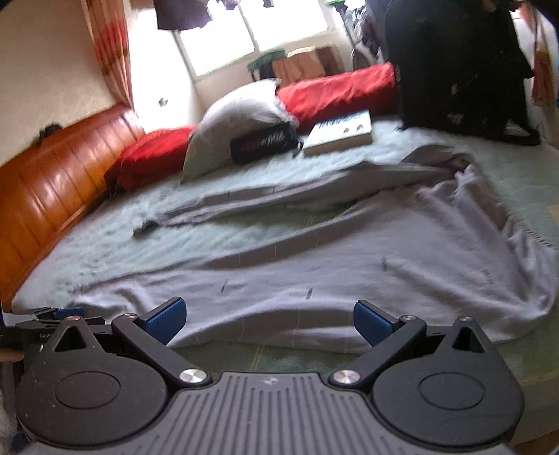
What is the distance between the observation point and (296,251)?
12.60 inches

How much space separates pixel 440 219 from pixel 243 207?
320mm

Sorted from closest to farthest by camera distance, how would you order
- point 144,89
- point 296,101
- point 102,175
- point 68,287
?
1. point 68,287
2. point 296,101
3. point 102,175
4. point 144,89

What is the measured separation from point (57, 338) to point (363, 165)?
0.377 meters

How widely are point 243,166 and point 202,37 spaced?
8.135 ft

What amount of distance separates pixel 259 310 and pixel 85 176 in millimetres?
1500

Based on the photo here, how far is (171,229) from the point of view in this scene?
0.550 metres

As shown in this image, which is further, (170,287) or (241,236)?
(241,236)

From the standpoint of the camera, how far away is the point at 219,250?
15.61 inches

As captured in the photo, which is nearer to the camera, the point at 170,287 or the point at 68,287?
the point at 170,287

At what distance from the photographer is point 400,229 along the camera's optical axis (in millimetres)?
281

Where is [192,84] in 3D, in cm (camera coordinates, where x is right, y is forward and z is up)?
(-86.4, 242.0, 172.4)

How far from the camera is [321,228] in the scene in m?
0.322

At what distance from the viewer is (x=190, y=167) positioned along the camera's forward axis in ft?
2.859

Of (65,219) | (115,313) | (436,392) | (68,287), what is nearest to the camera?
(436,392)

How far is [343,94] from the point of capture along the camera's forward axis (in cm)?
79.7

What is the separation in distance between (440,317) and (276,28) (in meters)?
2.755

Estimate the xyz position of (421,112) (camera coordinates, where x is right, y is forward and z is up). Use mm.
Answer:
(402, 549, 342)

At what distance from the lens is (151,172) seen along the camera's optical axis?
42.79 inches

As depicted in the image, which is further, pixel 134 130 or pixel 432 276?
pixel 134 130

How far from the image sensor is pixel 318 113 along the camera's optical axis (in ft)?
2.662

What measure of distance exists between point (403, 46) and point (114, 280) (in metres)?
0.891

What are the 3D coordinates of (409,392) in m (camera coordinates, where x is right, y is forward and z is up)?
(0.032, 0.046, -0.035)
